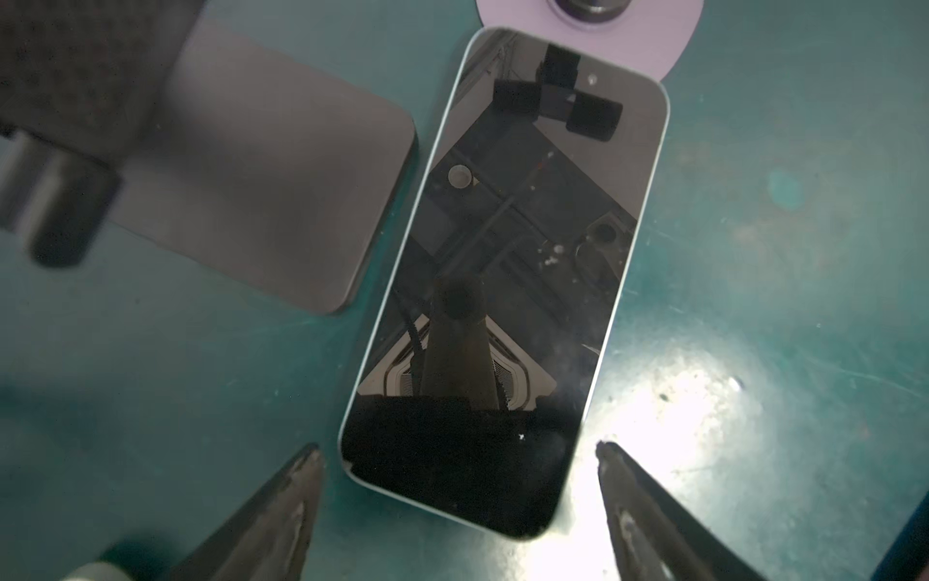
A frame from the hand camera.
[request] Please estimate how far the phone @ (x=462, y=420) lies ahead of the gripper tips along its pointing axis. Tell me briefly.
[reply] 1.1cm in the pointing direction.
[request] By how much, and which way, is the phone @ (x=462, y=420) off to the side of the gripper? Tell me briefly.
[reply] Should be 0.2cm right.
